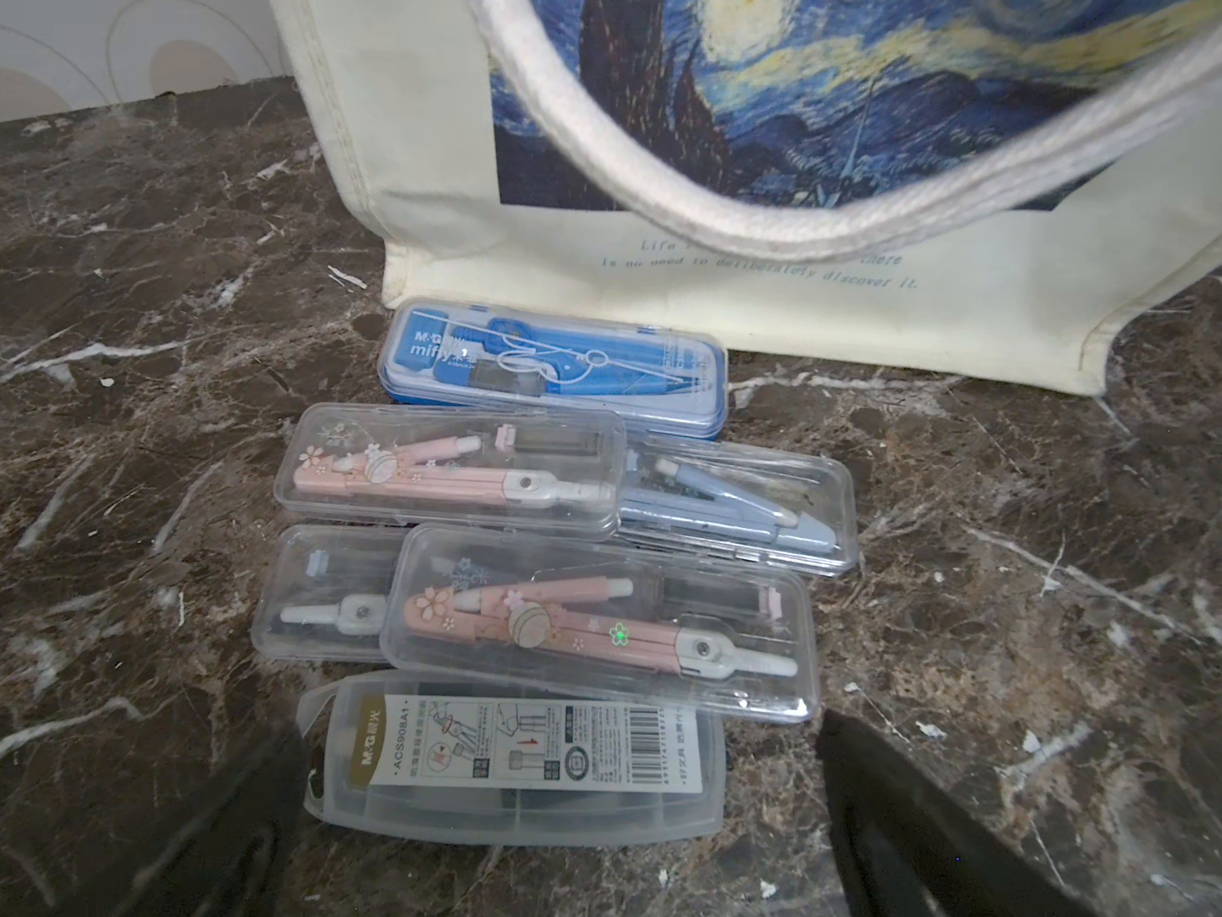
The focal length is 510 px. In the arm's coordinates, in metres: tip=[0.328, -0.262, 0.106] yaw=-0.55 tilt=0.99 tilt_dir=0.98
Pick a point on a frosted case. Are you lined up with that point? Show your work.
Frosted case: at (516, 762)
Spot straight below the gripper: (549, 757)
Offset right in the picture ~ -0.010 m
Offset up in the picture ~ -0.001 m
Picture right, in the arm's axes = (cos(yaw), sin(yaw)) = (cos(-0.55), sin(-0.55)) = (0.853, -0.523)
Picture up, in the arm's axes = (-sin(yaw), cos(yaw)) = (0.523, 0.853)
Move = offset right * picture right + offset up * picture up = -0.010 * (0.853, -0.523) + (-0.001) * (0.523, 0.853) = (-0.009, 0.004) m
Target = tip + move = (0.328, -0.262) + (-0.009, 0.004) = (0.319, -0.258) m
Length of the move = sqrt((-0.009)**2 + 0.004**2) = 0.010 m
Lined up (within 0.02 m)? 0.010 < 0.02, so yes
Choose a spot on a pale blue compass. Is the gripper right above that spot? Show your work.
Pale blue compass: at (738, 500)
Spot straight below the gripper: (549, 757)
Offset right in the picture ~ 0.077 m
Offset up in the picture ~ 0.086 m
Picture right, in the arm's axes = (cos(yaw), sin(yaw)) = (cos(-0.55), sin(-0.55)) = (0.853, -0.523)
Picture up, in the arm's axes = (-sin(yaw), cos(yaw)) = (0.523, 0.853)
Move = offset right * picture right + offset up * picture up = 0.077 * (0.853, -0.523) + 0.086 * (0.523, 0.853) = (0.111, 0.033) m
Target = tip + move = (0.328, -0.262) + (0.111, 0.033) = (0.439, -0.229) m
Length of the move = sqrt(0.111**2 + 0.033**2) = 0.116 m
Lined up (within 0.02 m)? 0.116 >= 0.02, so no
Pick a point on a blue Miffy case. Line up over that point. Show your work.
Blue Miffy case: at (551, 365)
Spot straight below the gripper: (549, 757)
Offset right in the picture ~ 0.001 m
Offset up in the picture ~ 0.148 m
Picture right, in the arm's axes = (cos(yaw), sin(yaw)) = (cos(-0.55), sin(-0.55)) = (0.853, -0.523)
Picture up, in the arm's axes = (-sin(yaw), cos(yaw)) = (0.523, 0.853)
Move = offset right * picture right + offset up * picture up = 0.001 * (0.853, -0.523) + 0.148 * (0.523, 0.853) = (0.078, 0.126) m
Target = tip + move = (0.328, -0.262) + (0.078, 0.126) = (0.406, -0.136) m
Length of the move = sqrt(0.078**2 + 0.126**2) = 0.148 m
Lined up before moving (within 0.02 m)? 0.148 >= 0.02, so no
